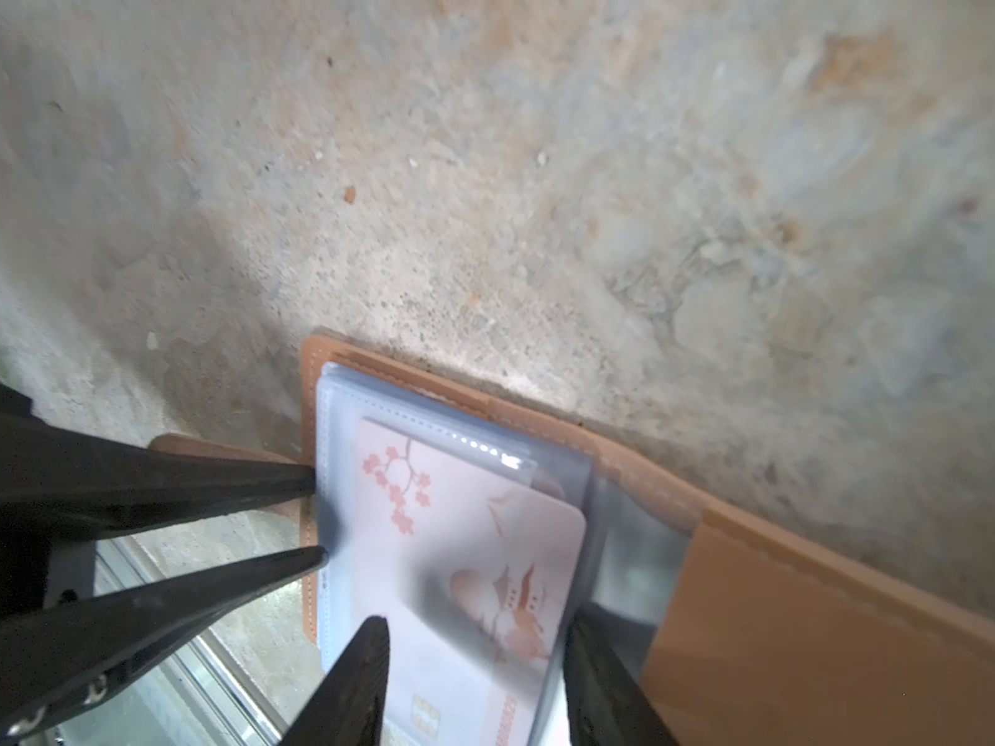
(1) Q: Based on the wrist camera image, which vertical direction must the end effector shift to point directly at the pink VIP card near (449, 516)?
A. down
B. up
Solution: B.
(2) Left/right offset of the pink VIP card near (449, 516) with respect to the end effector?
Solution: Left 6 millimetres
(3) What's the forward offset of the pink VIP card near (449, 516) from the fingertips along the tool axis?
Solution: 16 millimetres
